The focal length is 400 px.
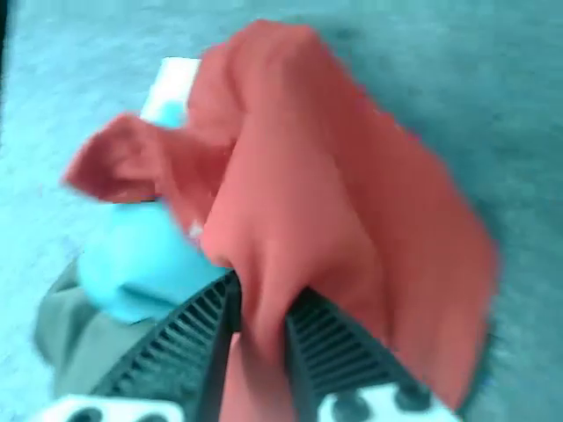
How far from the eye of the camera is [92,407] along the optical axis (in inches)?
2.83

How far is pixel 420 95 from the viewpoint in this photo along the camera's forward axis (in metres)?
0.257

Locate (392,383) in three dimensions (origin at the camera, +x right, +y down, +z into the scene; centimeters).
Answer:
(2.4, 3.6, 8.4)

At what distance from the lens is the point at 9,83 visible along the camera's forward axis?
0.366m

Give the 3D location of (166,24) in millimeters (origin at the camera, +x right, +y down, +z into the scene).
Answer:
(-91, -150, 318)

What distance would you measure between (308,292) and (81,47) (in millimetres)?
331

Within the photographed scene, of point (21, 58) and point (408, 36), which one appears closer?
point (408, 36)

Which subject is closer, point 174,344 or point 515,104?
point 174,344

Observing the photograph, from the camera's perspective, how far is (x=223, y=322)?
0.350 feet

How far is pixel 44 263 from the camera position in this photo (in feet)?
1.125

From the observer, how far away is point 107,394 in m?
0.079

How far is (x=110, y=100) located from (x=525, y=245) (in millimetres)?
322

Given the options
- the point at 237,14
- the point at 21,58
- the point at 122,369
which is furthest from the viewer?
the point at 21,58

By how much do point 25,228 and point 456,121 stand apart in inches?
14.08

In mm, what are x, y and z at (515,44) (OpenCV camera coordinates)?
(144, -102, 243)

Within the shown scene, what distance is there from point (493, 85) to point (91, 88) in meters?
0.306

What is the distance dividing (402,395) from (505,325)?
19.8 centimetres

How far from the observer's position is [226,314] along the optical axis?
11.3cm

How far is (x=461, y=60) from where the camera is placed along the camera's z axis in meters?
0.251

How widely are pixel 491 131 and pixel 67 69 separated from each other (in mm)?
339

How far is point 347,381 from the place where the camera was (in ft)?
0.280

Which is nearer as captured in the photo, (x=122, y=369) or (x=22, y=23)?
(x=122, y=369)

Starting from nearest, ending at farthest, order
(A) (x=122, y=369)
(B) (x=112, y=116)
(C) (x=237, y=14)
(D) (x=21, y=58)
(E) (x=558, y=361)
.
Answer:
(A) (x=122, y=369) < (E) (x=558, y=361) < (C) (x=237, y=14) < (B) (x=112, y=116) < (D) (x=21, y=58)
